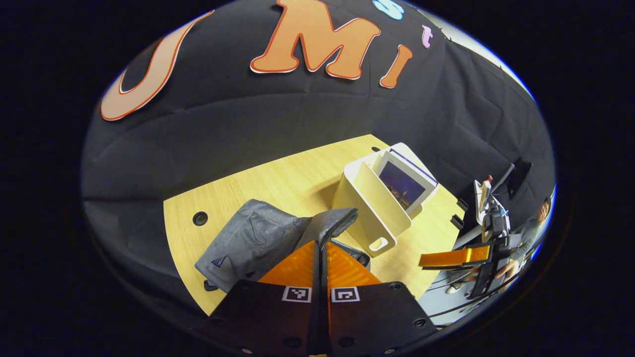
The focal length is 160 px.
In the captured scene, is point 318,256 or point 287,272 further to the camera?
point 318,256

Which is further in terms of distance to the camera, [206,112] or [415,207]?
[415,207]

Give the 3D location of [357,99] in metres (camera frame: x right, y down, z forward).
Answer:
(0.174, -0.405, 0.594)

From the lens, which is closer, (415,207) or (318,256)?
(318,256)

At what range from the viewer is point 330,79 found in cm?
42.0

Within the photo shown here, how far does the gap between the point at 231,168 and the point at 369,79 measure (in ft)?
2.234

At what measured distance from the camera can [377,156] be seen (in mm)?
487

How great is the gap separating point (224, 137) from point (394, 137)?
122.6 centimetres

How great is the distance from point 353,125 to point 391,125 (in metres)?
0.466

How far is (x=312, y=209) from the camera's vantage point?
0.519 m

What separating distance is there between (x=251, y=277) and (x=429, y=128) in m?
1.471

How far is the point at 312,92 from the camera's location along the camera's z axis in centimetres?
44.3

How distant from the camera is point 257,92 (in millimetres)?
337

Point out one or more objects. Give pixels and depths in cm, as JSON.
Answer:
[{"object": "bookshelf", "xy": [369, 213], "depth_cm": 36.1}, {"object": "wooden table", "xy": [278, 183], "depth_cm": 57.5}, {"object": "black cloth wall", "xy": [297, 119], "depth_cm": 51.8}, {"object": "grey schoolbag", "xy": [248, 243], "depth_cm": 36.7}]

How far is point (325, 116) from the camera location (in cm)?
58.4

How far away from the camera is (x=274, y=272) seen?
91mm

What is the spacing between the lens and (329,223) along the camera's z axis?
0.559 ft

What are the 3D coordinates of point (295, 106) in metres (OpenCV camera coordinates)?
(-0.073, -0.273, 0.459)
